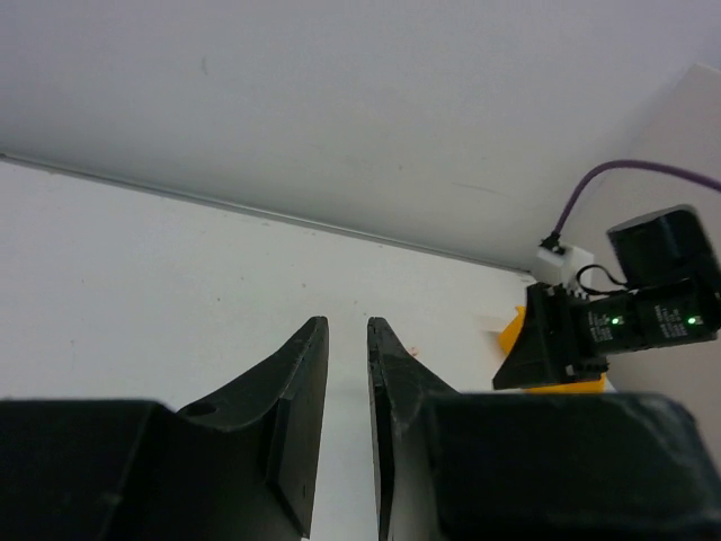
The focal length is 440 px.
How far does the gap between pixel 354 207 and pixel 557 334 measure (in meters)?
0.529

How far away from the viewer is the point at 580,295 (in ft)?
1.374

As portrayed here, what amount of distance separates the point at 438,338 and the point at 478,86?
43.9 centimetres

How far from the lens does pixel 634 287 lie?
14.71 inches

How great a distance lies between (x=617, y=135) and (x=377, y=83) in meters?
0.528

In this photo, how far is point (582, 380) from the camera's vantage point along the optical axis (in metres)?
0.400

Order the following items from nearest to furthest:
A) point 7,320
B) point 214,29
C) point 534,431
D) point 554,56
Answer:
point 534,431 < point 7,320 < point 214,29 < point 554,56

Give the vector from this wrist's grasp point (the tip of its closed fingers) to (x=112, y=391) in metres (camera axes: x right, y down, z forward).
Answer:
(-0.246, 0.099, 0.287)

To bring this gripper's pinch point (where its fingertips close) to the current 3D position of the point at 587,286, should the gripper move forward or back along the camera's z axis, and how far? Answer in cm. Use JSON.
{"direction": "forward", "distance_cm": 28.6}

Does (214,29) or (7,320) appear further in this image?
(214,29)

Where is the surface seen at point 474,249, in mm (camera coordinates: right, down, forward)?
(255, -62, 1012)

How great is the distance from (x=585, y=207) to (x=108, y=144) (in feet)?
3.146

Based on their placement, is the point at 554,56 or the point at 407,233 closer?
the point at 554,56

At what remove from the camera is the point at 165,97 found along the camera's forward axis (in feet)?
2.159

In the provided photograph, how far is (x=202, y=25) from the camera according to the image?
60.8 cm

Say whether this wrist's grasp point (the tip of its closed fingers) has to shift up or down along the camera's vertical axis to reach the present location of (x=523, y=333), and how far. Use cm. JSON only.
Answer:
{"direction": "down", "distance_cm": 3.9}

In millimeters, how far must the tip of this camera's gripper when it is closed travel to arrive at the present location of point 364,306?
550

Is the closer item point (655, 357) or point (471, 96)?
point (471, 96)

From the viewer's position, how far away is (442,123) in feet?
2.589

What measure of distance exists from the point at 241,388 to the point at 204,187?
2.450 feet

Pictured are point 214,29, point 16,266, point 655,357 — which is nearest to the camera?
point 16,266

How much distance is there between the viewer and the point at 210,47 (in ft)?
2.064

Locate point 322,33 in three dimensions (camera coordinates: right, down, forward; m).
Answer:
(-0.061, -0.361, 0.649)

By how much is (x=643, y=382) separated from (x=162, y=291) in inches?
33.82

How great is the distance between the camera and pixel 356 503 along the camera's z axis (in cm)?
45.7

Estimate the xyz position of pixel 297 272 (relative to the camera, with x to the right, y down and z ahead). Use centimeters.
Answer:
(-10.3, -0.7, 69.4)

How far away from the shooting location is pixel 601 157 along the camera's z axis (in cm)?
92.0
